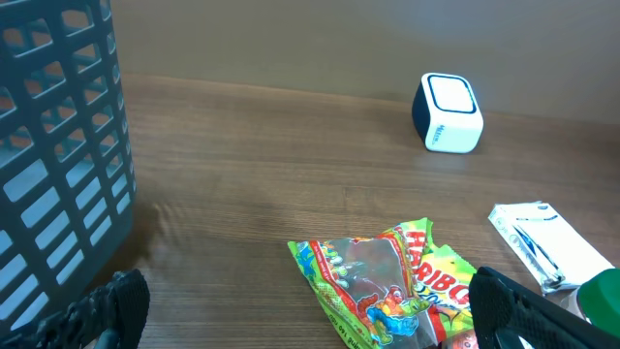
[INFO] fingertip centering move for the green lid (mm): right by 229, then down by 119
